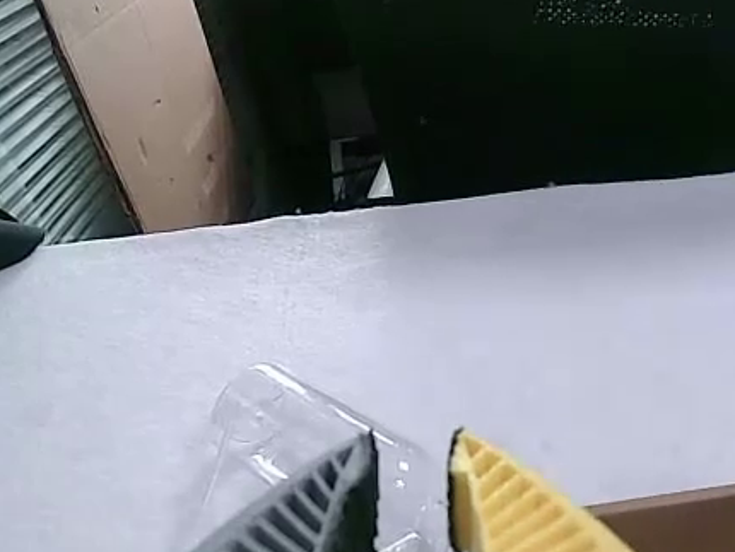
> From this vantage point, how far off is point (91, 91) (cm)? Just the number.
88.2
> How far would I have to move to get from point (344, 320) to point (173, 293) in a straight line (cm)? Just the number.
10.5
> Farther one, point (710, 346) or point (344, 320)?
point (344, 320)
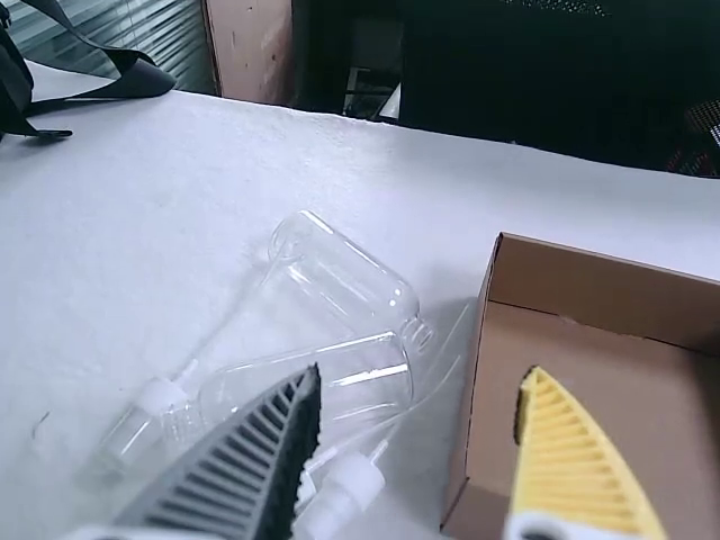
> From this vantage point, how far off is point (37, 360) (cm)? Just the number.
26.0
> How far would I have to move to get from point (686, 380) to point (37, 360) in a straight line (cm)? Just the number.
34.5
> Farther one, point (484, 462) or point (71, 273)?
point (71, 273)
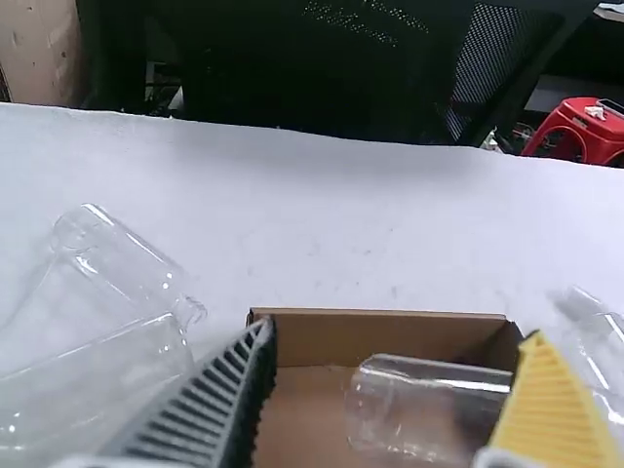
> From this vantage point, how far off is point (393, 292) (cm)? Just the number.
32.5
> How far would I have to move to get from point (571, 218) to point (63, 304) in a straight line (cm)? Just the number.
45.0
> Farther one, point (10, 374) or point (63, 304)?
point (63, 304)
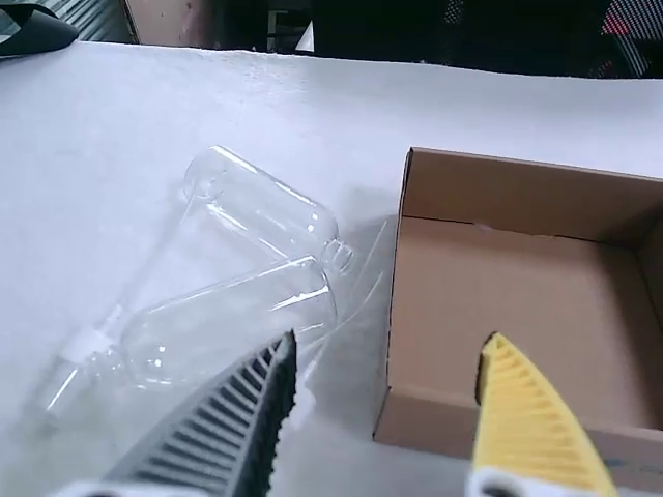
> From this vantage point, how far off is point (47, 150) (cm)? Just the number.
32.6
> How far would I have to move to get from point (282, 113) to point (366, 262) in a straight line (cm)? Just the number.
16.0
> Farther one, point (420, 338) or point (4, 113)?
point (4, 113)
